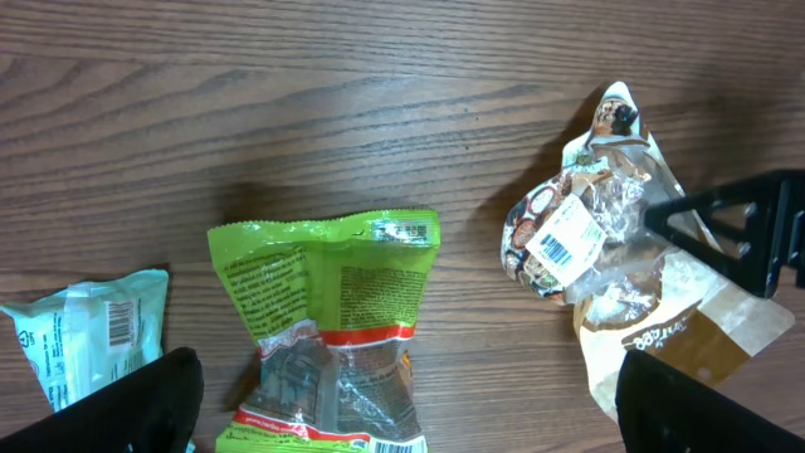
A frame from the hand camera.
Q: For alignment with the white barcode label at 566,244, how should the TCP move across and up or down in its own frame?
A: 10.0 centimeters to the right and 4.7 centimeters down
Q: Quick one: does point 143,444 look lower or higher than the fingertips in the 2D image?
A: lower
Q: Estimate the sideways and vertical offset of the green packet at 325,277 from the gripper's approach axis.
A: 4.7 centimeters to the left and 6.3 centimeters down
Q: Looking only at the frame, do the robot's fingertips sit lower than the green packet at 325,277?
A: yes
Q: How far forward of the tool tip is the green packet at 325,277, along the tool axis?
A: 13.7 centimeters
